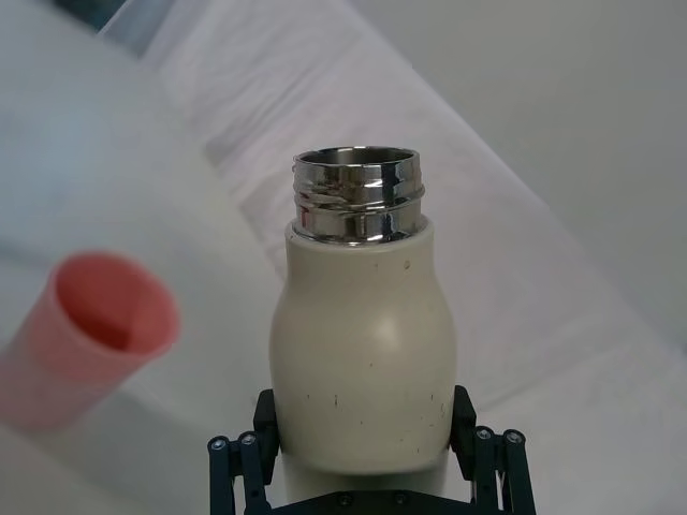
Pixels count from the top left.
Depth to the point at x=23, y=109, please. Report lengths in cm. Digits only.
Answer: 39.2
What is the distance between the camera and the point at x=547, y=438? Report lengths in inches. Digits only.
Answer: 18.1
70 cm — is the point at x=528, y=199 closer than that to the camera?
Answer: Yes.
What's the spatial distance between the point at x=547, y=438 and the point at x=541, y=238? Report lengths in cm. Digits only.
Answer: 22.3
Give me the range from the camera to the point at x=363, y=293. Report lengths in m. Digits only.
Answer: 0.126
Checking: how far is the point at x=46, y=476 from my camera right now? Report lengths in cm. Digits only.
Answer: 21.3
